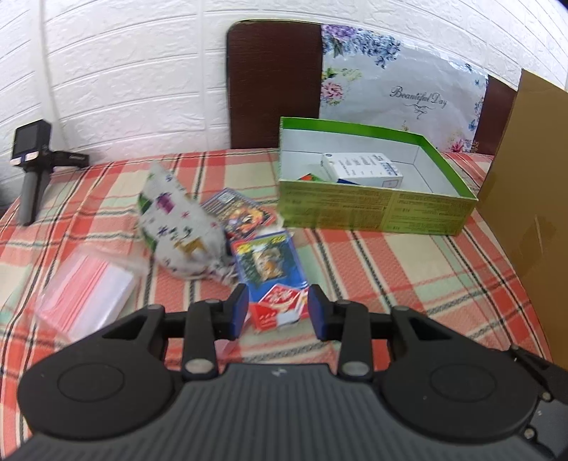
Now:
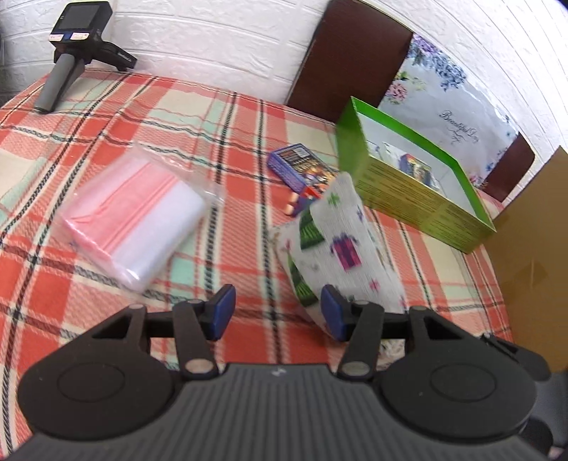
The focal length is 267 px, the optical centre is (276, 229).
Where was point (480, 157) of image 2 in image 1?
[457, 119]
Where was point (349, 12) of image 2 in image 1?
[247, 36]
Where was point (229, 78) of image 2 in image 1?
[172, 142]
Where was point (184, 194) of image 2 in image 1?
[112, 277]
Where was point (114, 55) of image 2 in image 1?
[67, 160]
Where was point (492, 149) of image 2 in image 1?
[466, 105]
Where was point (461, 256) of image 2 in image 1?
[447, 241]
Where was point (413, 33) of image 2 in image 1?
[320, 25]
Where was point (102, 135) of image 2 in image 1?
[66, 236]
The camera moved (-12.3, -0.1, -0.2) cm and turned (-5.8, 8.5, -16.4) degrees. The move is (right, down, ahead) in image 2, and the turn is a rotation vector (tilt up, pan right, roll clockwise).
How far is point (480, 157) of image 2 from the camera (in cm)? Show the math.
In image 1: (457, 119)
Lens distortion: too large to triangulate
Depth by eye: about 55.5 cm
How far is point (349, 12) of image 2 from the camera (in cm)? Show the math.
In image 1: (247, 36)
Lens distortion: too large to triangulate
Depth by eye: about 32.2 cm
